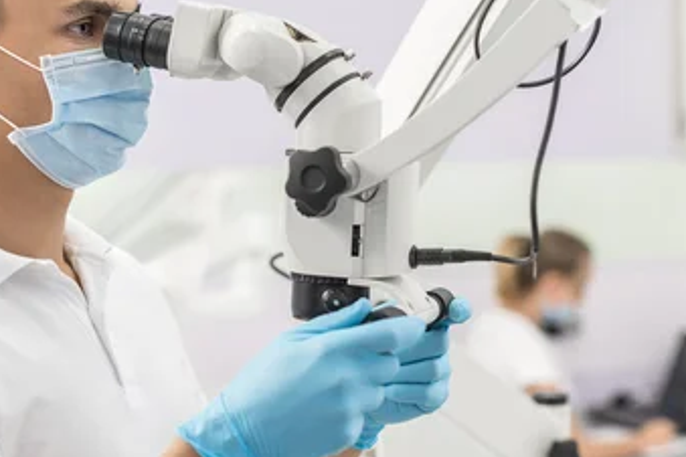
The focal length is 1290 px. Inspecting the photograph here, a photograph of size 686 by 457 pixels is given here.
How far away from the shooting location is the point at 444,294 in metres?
1.09

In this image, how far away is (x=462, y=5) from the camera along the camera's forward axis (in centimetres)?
117

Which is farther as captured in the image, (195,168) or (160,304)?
(195,168)

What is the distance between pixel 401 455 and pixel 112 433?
304mm

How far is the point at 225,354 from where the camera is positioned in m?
3.04

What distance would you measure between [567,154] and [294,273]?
2.44 metres

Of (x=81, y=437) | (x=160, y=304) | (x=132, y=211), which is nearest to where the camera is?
(x=81, y=437)

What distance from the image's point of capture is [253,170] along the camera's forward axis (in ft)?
9.94

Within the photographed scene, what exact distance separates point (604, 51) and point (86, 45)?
97.6 inches

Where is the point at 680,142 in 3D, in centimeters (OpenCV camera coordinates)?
(91, -23, 349)

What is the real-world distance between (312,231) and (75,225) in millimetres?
436

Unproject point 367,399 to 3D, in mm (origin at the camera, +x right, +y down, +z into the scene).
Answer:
(19, 136, 1025)

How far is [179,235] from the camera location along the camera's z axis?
2976 millimetres

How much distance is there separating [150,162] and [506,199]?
3.03 ft

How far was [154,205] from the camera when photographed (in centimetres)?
296

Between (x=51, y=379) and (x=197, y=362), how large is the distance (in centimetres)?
190

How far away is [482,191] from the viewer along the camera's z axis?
327 cm

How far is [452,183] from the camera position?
3250mm

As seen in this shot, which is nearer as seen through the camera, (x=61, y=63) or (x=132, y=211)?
(x=61, y=63)

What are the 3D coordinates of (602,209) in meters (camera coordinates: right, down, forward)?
(0.69, -0.05, 3.43)

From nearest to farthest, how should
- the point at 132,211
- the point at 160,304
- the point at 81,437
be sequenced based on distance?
the point at 81,437
the point at 160,304
the point at 132,211

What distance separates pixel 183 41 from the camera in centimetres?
101

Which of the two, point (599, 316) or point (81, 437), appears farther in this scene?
point (599, 316)
